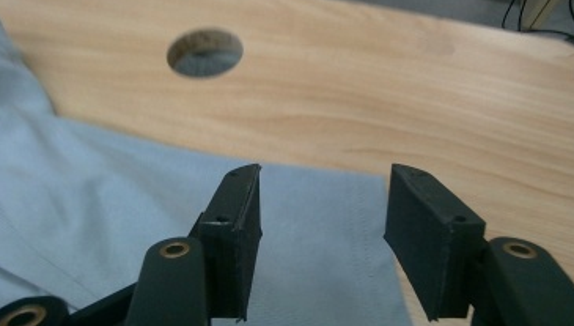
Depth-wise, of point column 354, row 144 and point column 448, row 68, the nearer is point column 354, row 144.
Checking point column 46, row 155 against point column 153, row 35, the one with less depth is point column 46, row 155.
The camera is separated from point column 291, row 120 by nineteen centimetres.
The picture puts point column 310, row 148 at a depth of eighteen centimetres.
